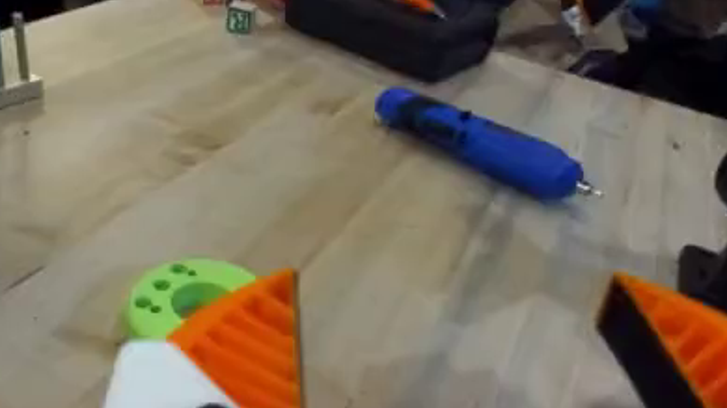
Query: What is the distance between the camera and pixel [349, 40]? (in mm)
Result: Looks like 855 millimetres.
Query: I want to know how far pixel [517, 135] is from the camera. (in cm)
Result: Roughly 62.7 centimetres.
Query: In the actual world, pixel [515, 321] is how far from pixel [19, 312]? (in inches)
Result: I get 12.5 inches.
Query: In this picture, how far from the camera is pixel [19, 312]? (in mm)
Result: I'd say 373 millimetres.
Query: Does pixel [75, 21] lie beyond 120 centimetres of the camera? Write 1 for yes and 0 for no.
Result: 0
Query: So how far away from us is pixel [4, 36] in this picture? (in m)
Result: Its depth is about 0.702 metres.
